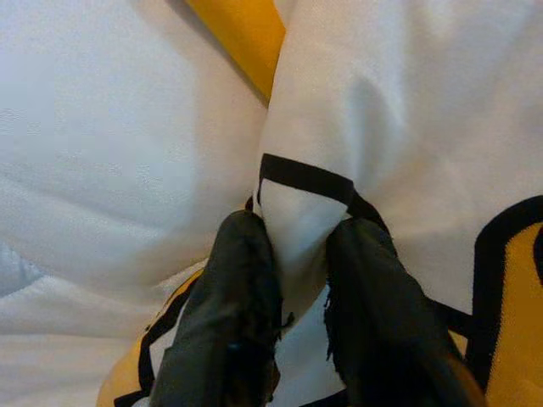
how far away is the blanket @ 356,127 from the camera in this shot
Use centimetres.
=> 7.7 centimetres
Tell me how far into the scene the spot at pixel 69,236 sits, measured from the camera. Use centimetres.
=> 11.0 centimetres
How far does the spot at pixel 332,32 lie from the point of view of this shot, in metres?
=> 0.073 metres
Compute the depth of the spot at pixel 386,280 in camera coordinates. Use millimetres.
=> 65 millimetres
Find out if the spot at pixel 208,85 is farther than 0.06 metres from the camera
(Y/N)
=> Y
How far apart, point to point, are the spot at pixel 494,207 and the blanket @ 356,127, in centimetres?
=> 4.1 centimetres
